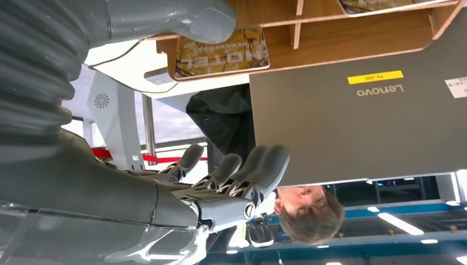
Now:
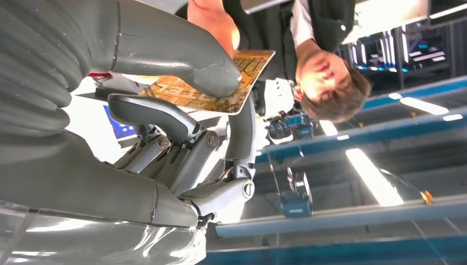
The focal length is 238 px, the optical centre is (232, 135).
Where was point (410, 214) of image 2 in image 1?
out of view
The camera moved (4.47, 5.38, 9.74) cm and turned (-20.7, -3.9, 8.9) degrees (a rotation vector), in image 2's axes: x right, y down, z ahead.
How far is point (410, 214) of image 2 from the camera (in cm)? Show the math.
Same point in image 1: out of view, so can't triangulate
Depth by eye ~ 201.8 cm
